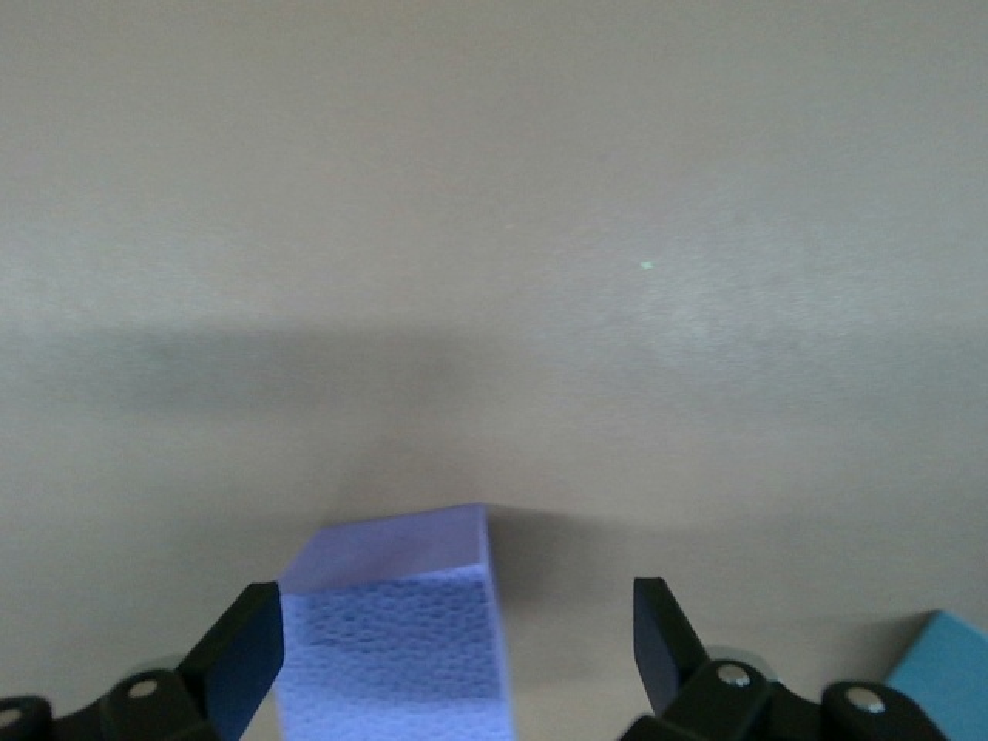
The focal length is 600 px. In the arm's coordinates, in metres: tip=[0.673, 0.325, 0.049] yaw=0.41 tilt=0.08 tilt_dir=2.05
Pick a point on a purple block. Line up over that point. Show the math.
Purple block: at (405, 625)
Going straight down, the gripper lands at: (458, 590)
Error right in the image ≈ -0.014 m
Error up in the image ≈ -0.006 m
Image right, in the arm's axes = (cos(yaw), sin(yaw)) = (cos(0.41), sin(0.41)) = (0.917, 0.399)
Image up, in the arm's axes = (-sin(yaw), cos(yaw)) = (-0.399, 0.917)
Move = error right × image right + error up × image up = -0.014 × (0.917, 0.399) + (-0.006) × (-0.399, 0.917) = (-0.010, -0.011) m
New position = tip + move = (0.673, 0.325) + (-0.010, -0.011) = (0.663, 0.314) m
Length of the move = √((-0.010)² + (-0.011)²) = 0.015 m
Lined up before moving (within 0.02 m)? 0.015 < 0.02, so yes
